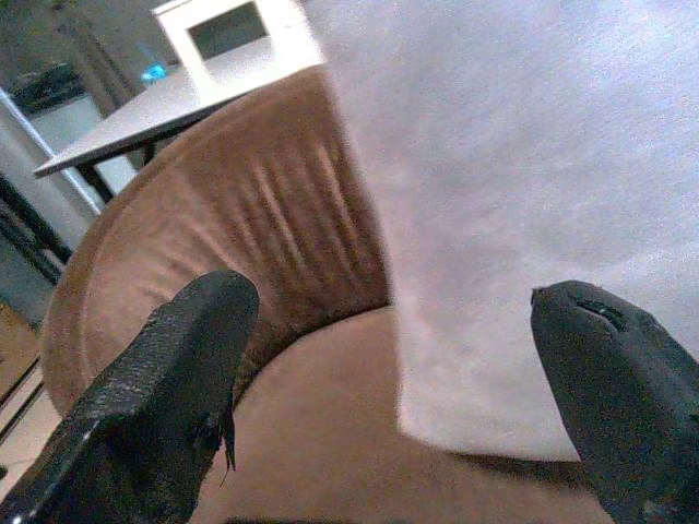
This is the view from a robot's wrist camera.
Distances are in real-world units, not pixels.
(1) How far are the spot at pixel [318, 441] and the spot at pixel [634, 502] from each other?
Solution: ~546 mm
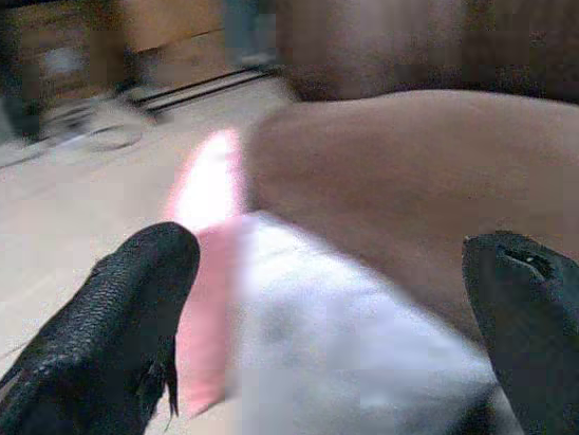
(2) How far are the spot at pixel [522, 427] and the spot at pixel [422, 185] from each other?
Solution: ~406 mm
